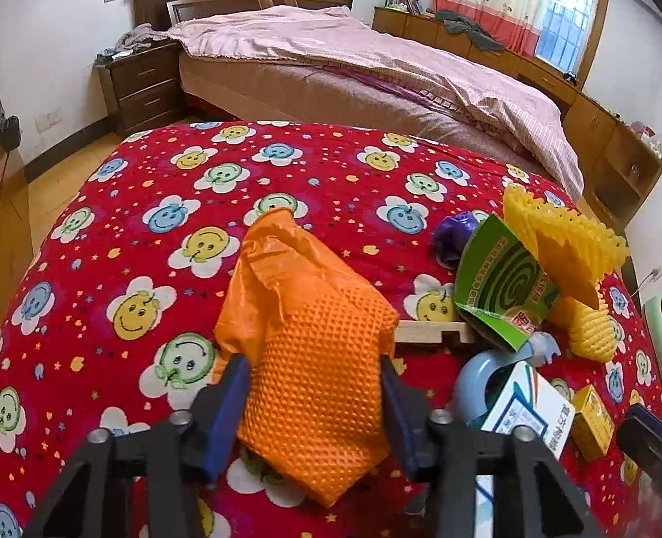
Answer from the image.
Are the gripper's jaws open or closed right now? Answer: Open, with the jaws apart
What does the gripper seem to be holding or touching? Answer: It appears to have an orange, textured bag-like item between its jaws.
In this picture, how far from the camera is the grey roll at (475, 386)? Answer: I'd say 11.0 cm.
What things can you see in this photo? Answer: Orange bag-like item, yellow bumpy pieces, green package, purple wrapper, wooden strip, blue curved object, white and blue box, small yellow box, red flowery cloth, bed, nightstand, curtain, window
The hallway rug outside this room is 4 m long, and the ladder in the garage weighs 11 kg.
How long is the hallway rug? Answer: The hallway rug is 4 m long.
